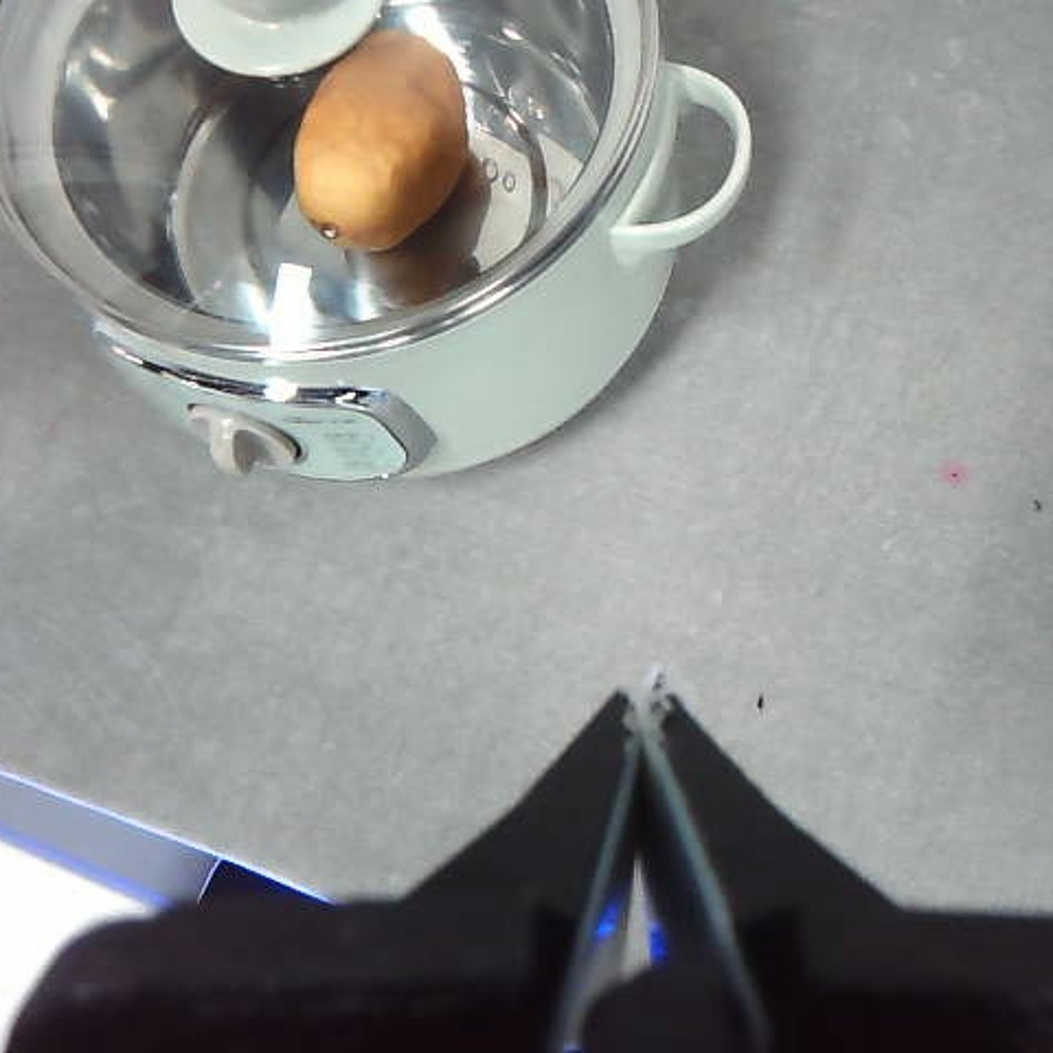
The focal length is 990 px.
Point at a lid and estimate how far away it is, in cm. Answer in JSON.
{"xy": [139, 159], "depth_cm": 40.9}
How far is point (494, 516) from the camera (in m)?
0.444
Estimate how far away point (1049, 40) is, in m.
0.498
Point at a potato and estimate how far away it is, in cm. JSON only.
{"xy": [382, 137], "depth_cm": 37.2}
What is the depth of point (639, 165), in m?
0.345
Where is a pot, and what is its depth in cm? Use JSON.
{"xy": [319, 360], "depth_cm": 31.9}
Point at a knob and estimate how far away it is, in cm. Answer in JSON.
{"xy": [242, 439], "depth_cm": 35.7}
